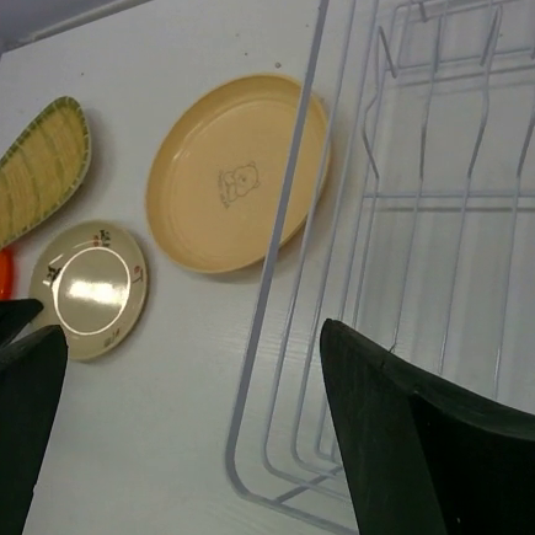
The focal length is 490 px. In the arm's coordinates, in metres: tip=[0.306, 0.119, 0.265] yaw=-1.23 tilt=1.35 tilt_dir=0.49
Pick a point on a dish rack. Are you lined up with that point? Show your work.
Dish rack: pixel (451, 246)
Going straight down, the gripper lands at: (404, 414)
Offset right in the picture ≈ 0.054 m
Offset up in the picture ≈ 0.109 m
Picture right, in the arm's axes = (cos(yaw), sin(yaw)) = (cos(-1.23), sin(-1.23)) = (0.334, -0.942)
Picture up, in the arm's axes = (-sin(yaw), cos(yaw)) = (0.942, 0.334)
Move = offset right × picture right + offset up × picture up = 0.054 × (0.334, -0.942) + 0.109 × (0.942, 0.334) = (0.121, -0.014) m
Target = tip + move = (0.306, 0.119) + (0.121, -0.014) = (0.427, 0.105) m
Length of the move = √(0.121² + (-0.014)²) = 0.122 m
Lined up (within 0.02 m)? 0.122 ≥ 0.02, so no
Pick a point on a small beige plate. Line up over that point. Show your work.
Small beige plate: pixel (89, 279)
Going straight down, the gripper lands at: (404, 414)
Offset right in the picture ≈ -0.315 m
Offset up in the picture ≈ 0.173 m
Picture right, in the arm's axes = (cos(yaw), sin(yaw)) = (cos(-1.23), sin(-1.23)) = (0.334, -0.942)
Picture up, in the arm's axes = (-sin(yaw), cos(yaw)) = (0.942, 0.334)
Move = offset right × picture right + offset up × picture up = -0.315 × (0.334, -0.942) + 0.173 × (0.942, 0.334) = (0.058, 0.355) m
Target = tip + move = (0.306, 0.119) + (0.058, 0.355) = (0.364, 0.474) m
Length of the move = √(0.058² + 0.355²) = 0.360 m
Lined up before the move (within 0.02 m)? 0.360 ≥ 0.02, so no
